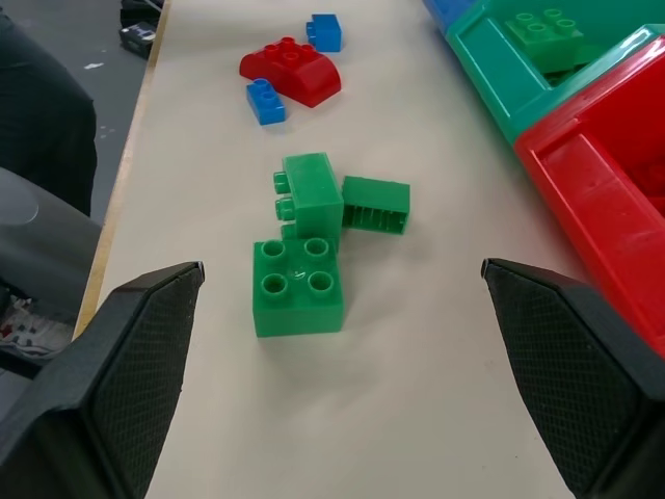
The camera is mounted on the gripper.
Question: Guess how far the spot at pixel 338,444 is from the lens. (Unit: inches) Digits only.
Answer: 5.0

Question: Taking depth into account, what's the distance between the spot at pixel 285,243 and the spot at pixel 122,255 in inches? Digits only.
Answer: 2.9

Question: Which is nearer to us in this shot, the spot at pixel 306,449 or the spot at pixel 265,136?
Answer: spot at pixel 306,449

